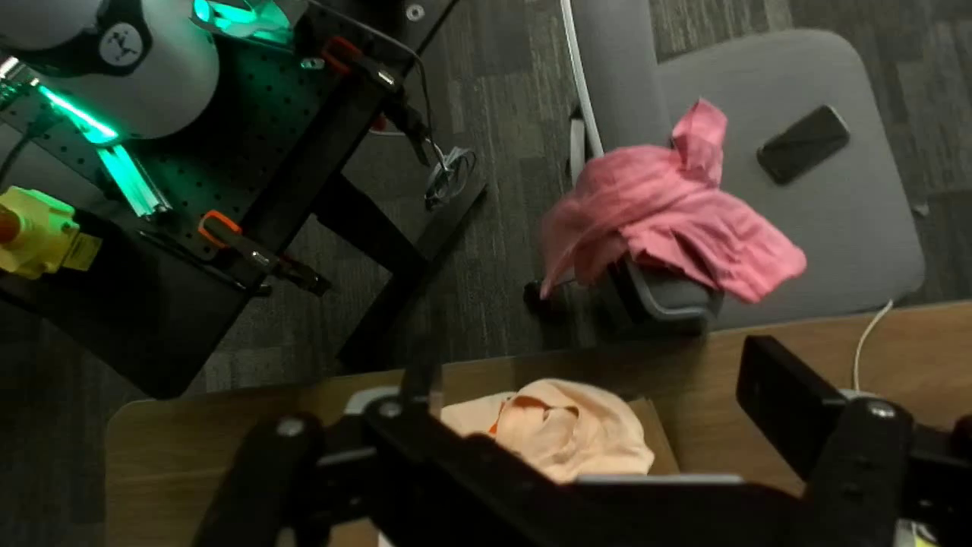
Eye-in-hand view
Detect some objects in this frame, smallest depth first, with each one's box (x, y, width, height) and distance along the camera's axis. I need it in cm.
pink cloth: [541, 100, 265, 203]; 44.9 cm
peach cloth: [441, 379, 214, 103]; 49.6 cm
black orange clamp: [198, 210, 135, 86]; 56.9 cm
black metal table: [0, 0, 484, 398]; 59.2 cm
black orange clamp: [321, 36, 109, 131]; 60.0 cm
gray office chair: [562, 0, 362, 329]; 96.0 cm
black smartphone: [757, 106, 93, 79]; 97.4 cm
white cable: [369, 128, 109, 80]; 103.0 cm

